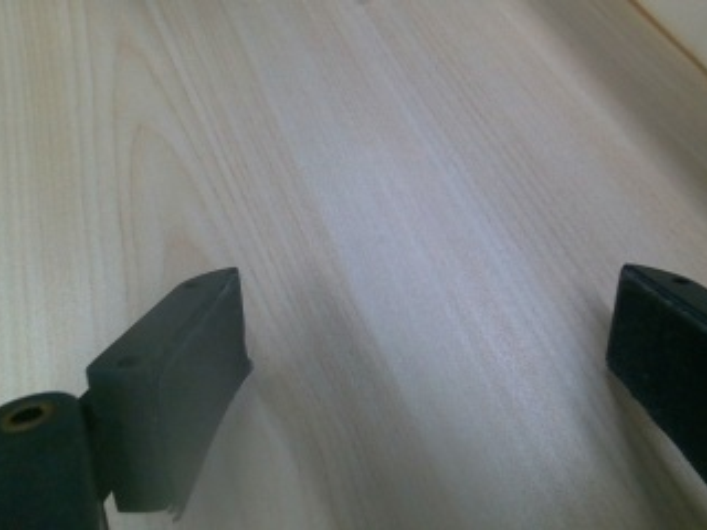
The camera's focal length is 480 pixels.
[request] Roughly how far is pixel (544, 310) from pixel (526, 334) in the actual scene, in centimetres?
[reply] 0.7cm.
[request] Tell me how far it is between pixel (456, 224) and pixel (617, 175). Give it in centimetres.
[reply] 4.3cm.
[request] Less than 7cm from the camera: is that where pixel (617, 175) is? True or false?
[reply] False.
